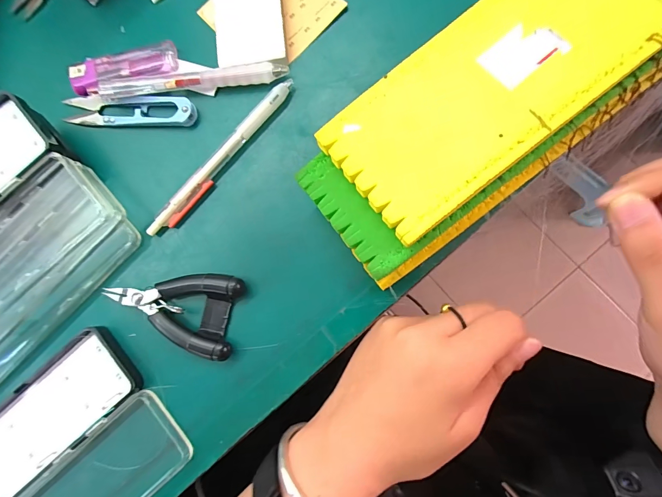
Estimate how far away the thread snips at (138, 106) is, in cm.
25.4
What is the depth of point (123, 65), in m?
0.248
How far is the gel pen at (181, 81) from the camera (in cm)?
24.3
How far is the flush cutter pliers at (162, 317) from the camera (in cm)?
23.1
